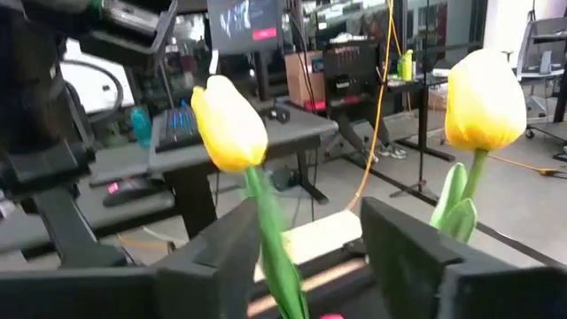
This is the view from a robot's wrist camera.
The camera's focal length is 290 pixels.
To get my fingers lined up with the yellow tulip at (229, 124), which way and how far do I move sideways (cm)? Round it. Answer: 4 centimetres left
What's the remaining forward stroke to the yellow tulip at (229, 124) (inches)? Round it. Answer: Approx. 1 inch
